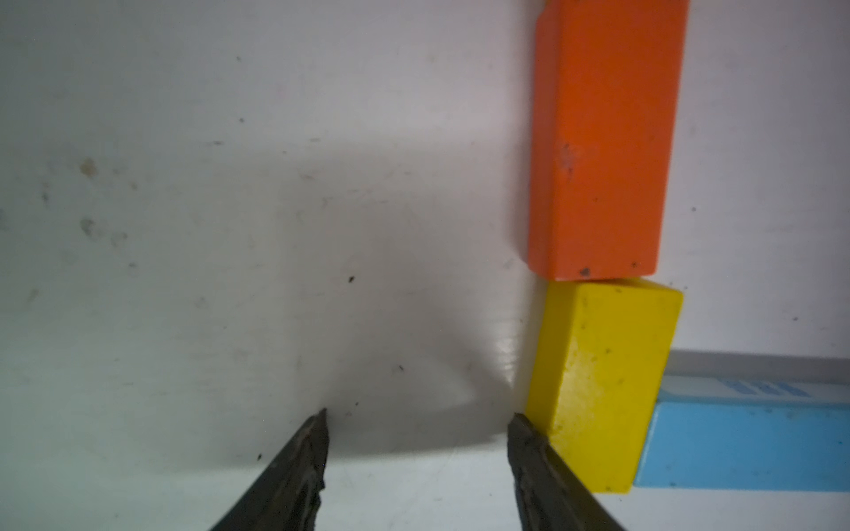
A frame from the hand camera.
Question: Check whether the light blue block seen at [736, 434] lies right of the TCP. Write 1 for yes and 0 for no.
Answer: 1

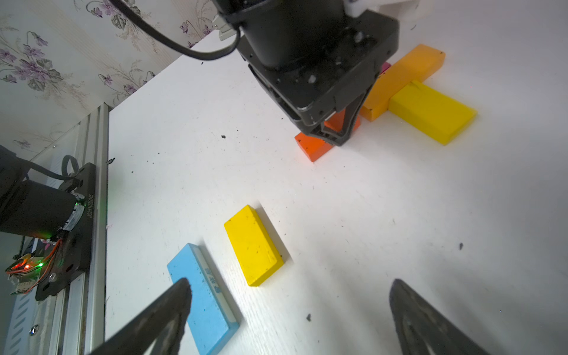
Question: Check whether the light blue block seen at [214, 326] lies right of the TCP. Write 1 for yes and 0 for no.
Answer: 0

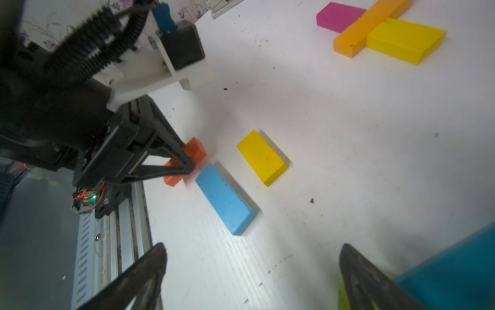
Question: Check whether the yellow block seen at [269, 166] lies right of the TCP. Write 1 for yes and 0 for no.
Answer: 1

